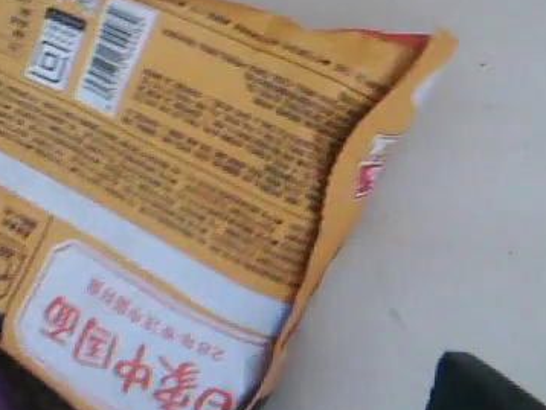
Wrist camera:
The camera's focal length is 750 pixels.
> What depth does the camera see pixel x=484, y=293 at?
Looks like 9.0 in.
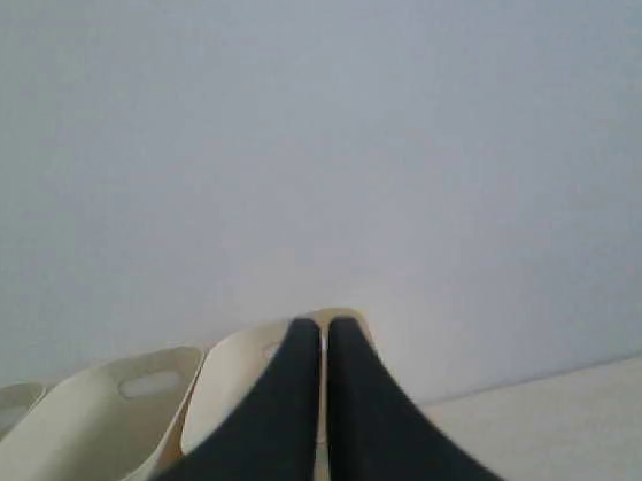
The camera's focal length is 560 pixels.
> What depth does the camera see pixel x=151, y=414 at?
Looks like 27.5 in.
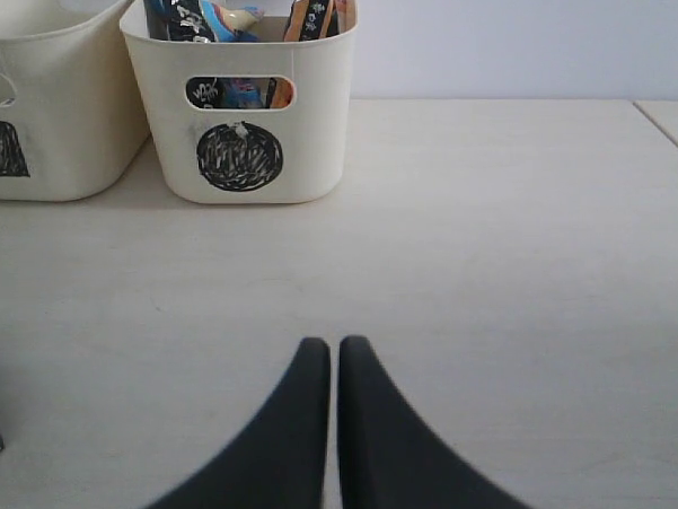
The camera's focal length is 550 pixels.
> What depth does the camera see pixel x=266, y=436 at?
Looks like 3.1 in.
